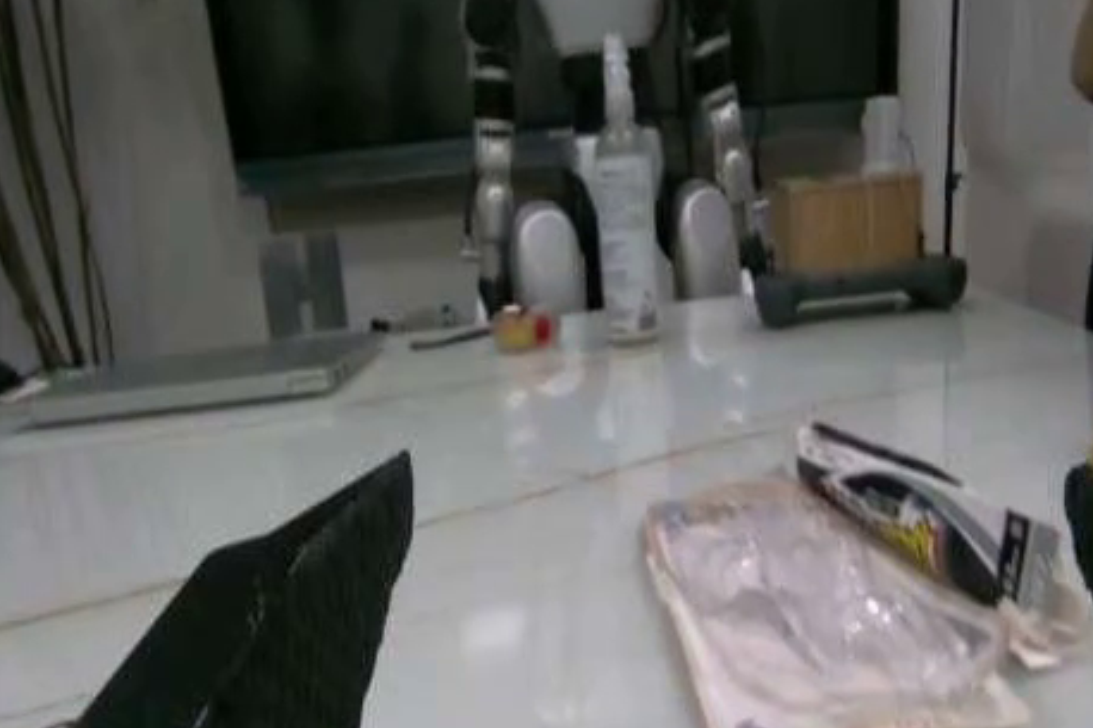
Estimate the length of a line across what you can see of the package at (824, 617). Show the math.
Real span ≈ 11.2 cm
Endpoints: (681, 654), (944, 588)
Span in pixels = √((944 − 681)² + (654 − 588)²) = 271 px
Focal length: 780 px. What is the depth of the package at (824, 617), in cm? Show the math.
Depth = focal length × real span ÷ span in pixels = 780 × 11.2 ÷ 271 = 32.2 cm
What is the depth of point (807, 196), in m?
2.048
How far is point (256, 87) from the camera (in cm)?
222.1
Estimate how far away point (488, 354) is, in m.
0.791
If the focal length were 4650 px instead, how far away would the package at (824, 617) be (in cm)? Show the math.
Depth = focal length × real span ÷ span in pixels = 4650 × 11.2 ÷ 271 = 192.2 cm
